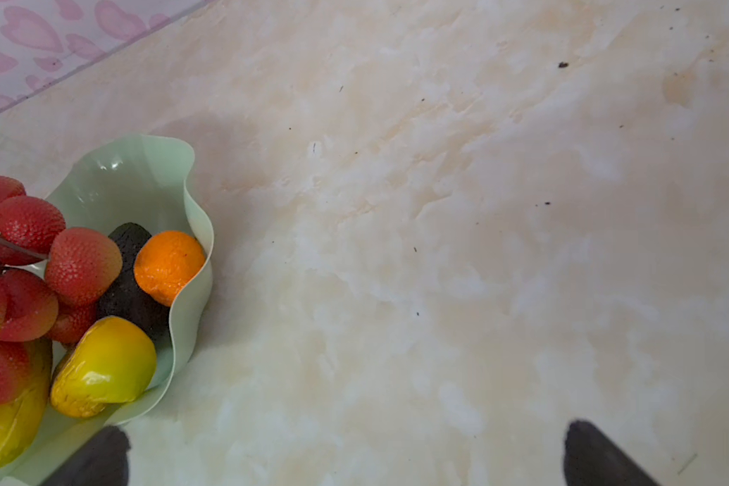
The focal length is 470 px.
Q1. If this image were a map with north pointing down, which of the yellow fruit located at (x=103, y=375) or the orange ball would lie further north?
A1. The yellow fruit.

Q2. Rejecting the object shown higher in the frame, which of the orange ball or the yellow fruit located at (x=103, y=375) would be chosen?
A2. The yellow fruit.

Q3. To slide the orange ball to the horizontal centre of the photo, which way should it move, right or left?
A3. Right.

